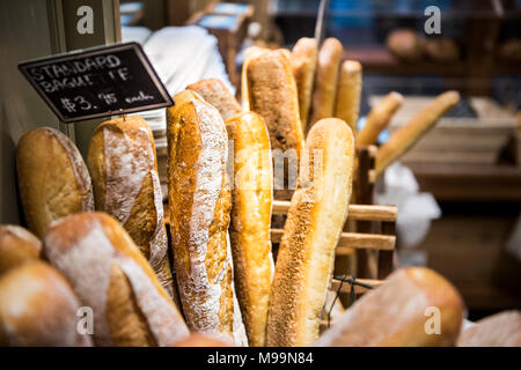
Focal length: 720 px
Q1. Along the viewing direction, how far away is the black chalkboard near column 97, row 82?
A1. 95.3 cm

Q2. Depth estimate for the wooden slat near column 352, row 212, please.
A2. 124.8 cm

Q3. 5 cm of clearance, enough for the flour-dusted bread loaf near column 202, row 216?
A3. no

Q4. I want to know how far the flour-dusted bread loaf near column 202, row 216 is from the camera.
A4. 104.5 cm

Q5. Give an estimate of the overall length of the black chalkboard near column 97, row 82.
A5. 18.6 cm

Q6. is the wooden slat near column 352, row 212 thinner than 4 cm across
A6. yes

